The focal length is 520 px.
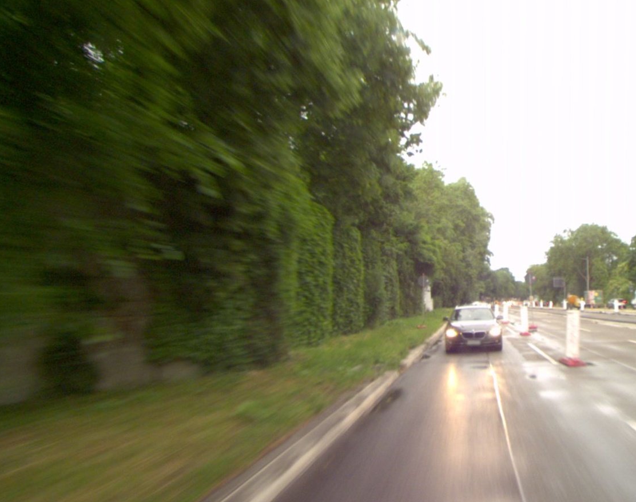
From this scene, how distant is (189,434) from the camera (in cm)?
637

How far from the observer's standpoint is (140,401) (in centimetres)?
950

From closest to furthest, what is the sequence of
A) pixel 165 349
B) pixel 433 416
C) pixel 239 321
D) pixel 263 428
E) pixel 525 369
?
pixel 263 428, pixel 433 416, pixel 165 349, pixel 239 321, pixel 525 369

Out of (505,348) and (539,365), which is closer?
(539,365)

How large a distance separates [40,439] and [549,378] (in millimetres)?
8317

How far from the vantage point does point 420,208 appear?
51.4 meters

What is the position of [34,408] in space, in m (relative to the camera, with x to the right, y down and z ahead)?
(-4.00, 2.43, 9.19)

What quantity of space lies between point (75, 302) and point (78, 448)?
3.93 metres

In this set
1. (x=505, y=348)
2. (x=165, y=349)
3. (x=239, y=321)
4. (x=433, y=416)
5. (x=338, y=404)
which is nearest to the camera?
(x=433, y=416)

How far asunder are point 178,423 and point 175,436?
2.82ft

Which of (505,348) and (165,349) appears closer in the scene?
(165,349)

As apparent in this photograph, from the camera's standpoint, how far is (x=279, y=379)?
10600 mm

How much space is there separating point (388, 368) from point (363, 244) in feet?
44.3

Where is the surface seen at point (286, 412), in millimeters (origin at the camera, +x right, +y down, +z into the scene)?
(-356, 2161, 7204)

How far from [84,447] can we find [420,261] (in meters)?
37.0

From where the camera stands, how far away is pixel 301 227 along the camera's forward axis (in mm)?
11888

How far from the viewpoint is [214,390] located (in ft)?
31.3

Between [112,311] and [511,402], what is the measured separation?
686 centimetres

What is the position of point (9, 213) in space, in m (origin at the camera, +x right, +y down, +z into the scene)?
(-2.48, -0.27, 5.53)

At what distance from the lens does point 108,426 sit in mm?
7083

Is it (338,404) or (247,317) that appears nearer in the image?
(338,404)

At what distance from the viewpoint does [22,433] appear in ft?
24.1

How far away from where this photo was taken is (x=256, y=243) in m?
10.8
